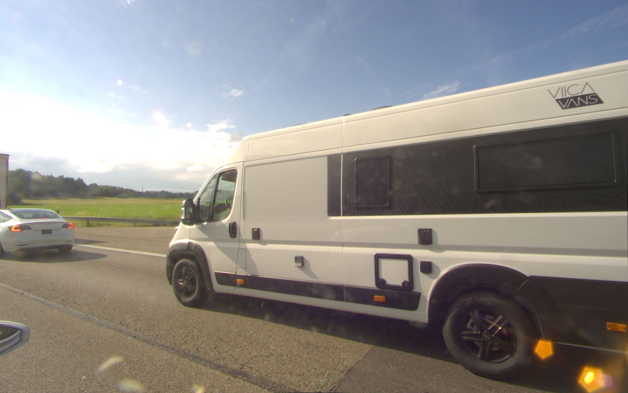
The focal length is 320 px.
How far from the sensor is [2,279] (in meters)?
6.68

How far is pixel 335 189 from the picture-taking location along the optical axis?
353cm

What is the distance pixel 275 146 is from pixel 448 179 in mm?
2096

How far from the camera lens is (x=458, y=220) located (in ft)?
9.38

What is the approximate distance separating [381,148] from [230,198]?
88.4 inches

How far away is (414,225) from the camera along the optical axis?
3.04m

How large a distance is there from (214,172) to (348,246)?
7.75 ft

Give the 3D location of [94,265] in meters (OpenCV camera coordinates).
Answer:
(-5.61, 1.55, 8.19)

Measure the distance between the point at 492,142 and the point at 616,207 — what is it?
3.10ft

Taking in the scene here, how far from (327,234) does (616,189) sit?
239 cm

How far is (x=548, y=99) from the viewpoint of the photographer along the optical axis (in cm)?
260

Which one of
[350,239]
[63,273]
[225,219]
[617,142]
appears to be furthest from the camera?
[63,273]

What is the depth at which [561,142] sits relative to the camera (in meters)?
2.50

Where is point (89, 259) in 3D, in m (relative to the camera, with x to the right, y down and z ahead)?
(-6.35, 1.55, 9.08)

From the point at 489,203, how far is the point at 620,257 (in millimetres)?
905

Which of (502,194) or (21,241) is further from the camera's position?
(21,241)

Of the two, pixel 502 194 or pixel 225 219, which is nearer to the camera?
pixel 502 194

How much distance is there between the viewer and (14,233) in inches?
365

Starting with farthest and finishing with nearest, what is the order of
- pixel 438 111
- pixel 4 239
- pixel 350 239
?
1. pixel 4 239
2. pixel 350 239
3. pixel 438 111

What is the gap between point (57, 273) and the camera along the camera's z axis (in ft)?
23.9

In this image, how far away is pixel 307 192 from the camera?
524cm

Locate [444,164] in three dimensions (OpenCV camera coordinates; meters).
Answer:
(1.19, -0.33, 2.94)

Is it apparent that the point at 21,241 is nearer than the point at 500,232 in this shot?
No
